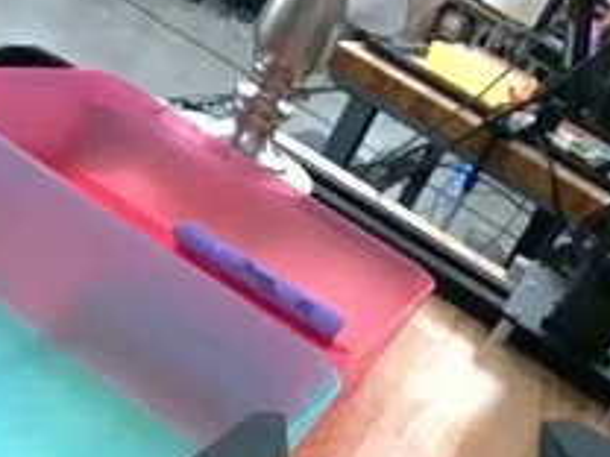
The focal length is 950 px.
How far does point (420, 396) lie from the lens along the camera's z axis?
1.882 ft

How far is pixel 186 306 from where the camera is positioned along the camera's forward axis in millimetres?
410

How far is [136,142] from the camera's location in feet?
2.045

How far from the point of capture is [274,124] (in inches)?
28.07

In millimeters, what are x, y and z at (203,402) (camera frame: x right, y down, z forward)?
(-44, 76, 411)

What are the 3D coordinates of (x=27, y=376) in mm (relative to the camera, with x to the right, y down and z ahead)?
(-117, 63, 403)

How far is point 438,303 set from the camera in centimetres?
74.3

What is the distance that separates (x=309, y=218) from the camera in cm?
58.6

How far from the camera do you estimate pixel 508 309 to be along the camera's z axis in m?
0.746

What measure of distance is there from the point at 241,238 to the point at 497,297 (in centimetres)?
27.4

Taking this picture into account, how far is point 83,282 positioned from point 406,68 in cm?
162.0

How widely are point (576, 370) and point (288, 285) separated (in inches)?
10.79

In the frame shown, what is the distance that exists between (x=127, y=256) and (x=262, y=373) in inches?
3.09

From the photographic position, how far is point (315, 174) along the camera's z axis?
2.833ft

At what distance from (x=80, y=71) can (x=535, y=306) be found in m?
0.402

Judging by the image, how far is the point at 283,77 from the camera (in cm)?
69.7

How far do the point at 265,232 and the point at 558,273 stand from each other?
0.375 m

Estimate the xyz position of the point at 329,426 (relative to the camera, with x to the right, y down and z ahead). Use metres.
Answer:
(0.013, 0.103, 0.489)
